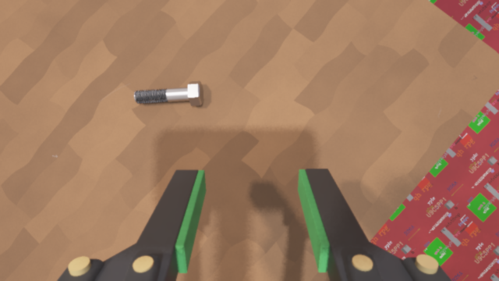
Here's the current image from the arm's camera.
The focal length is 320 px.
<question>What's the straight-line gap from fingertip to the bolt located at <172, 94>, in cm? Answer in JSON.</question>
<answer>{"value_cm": 8.2}</answer>
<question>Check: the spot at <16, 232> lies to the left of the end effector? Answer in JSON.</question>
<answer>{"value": true}</answer>
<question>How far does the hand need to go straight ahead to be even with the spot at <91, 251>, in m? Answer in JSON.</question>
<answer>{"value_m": 0.035}</answer>
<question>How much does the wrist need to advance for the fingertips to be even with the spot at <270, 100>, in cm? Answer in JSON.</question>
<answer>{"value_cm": 7.2}</answer>
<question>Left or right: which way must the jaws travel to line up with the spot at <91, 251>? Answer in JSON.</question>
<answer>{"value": "left"}</answer>
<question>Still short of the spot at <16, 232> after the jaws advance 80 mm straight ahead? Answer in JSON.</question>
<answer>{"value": false}</answer>
